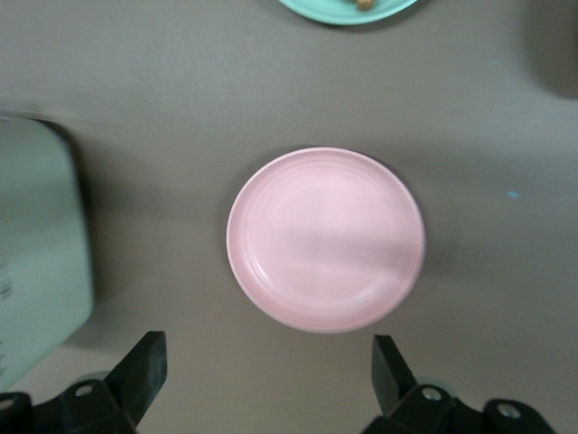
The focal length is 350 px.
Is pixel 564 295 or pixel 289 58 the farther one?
pixel 564 295

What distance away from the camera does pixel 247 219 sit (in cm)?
37.0

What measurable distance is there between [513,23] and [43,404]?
0.405 metres

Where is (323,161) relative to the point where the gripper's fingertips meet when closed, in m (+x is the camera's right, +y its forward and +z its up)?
(0.042, 0.184, 0.121)

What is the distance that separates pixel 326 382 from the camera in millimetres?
435

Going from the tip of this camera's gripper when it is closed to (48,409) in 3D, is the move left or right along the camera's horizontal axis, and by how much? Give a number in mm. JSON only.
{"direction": "left", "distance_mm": 63}

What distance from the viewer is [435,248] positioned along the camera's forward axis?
37.1cm

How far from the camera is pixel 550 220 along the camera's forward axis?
349 millimetres

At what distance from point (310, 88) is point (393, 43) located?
0.084m

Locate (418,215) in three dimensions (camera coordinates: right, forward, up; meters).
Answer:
(0.127, 0.349, 0.005)

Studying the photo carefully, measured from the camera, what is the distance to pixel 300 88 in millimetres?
337

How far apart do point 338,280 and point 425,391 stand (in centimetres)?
28.0

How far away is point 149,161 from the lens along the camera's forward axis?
373mm

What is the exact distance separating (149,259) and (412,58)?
1.148 ft

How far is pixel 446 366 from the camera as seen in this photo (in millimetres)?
411

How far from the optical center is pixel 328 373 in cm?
43.2

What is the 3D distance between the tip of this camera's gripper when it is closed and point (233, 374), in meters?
0.319

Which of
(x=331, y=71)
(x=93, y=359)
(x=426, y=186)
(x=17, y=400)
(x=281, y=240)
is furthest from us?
(x=93, y=359)

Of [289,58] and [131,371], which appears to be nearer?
[131,371]

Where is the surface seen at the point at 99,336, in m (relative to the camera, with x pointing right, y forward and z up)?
(-0.249, 0.450, -0.150)

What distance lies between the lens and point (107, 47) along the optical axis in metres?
0.342

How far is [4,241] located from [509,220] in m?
0.467

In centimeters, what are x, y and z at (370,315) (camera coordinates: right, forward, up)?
(8.7, 38.4, -10.3)

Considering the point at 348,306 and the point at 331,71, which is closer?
the point at 331,71

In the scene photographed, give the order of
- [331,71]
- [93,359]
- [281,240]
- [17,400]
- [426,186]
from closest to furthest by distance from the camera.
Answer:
[17,400], [331,71], [426,186], [281,240], [93,359]

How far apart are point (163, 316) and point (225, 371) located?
0.346ft

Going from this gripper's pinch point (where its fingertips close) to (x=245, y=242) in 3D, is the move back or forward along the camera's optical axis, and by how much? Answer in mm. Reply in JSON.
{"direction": "forward", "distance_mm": 213}
